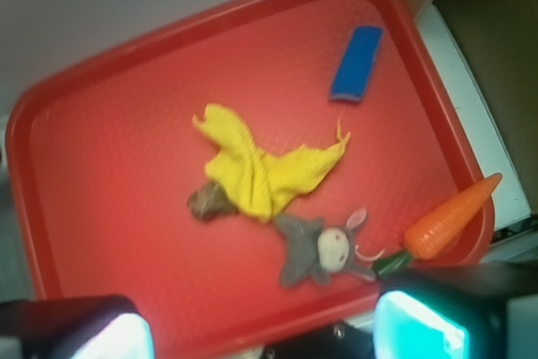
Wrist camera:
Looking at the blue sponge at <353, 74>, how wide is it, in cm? Approximately 2.6cm
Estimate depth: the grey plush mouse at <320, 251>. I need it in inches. Approximately 9.5in
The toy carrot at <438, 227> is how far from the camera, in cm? Approximately 24.5cm
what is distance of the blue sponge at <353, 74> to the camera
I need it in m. Approximately 0.268m
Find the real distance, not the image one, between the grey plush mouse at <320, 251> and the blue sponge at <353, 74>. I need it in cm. Approximately 15.7cm
